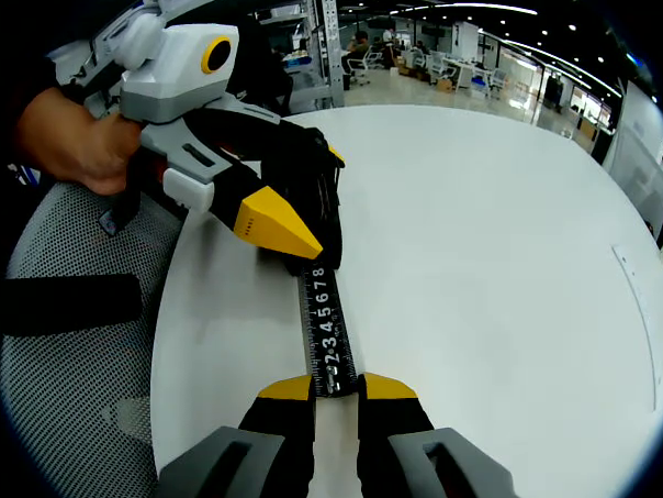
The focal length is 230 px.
**From this vantage point, how far off is pixel (231, 424)?**
10 centimetres

**From this vantage point, how far off is pixel (310, 380)?**
9 centimetres

**From this vantage point, how far off is pixel (177, 208)?**
25 centimetres

**From this vantage point, how far off is pixel (481, 87)?**
276 centimetres

**From this vantage point, how far off is pixel (194, 261)?**
19 centimetres

**From this vantage point, how far off is pixel (378, 255)?**
17 centimetres

**Say how far pixel (481, 87) is from pixel (465, 195).**
459 centimetres

**Say the depth of pixel (465, 195).**
21 centimetres

